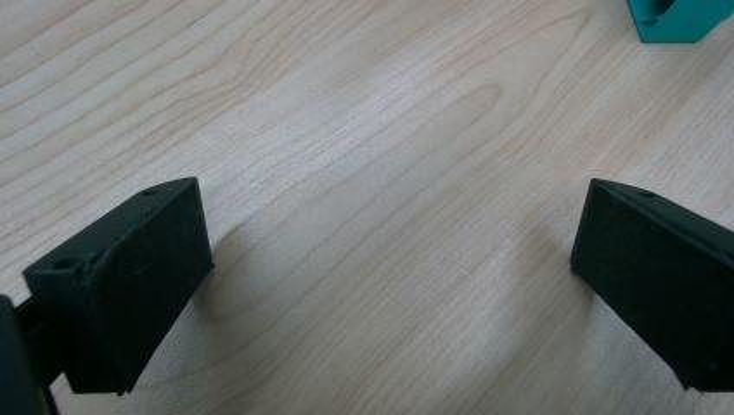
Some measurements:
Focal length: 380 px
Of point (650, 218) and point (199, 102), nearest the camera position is point (650, 218).
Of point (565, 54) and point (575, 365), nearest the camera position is point (575, 365).
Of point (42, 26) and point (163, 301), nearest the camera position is point (163, 301).
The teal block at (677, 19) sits eleven centimetres from the camera.
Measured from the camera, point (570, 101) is eleven centimetres away.
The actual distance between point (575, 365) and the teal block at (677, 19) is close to eleven centimetres.
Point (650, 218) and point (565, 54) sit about eight centimetres from each other.
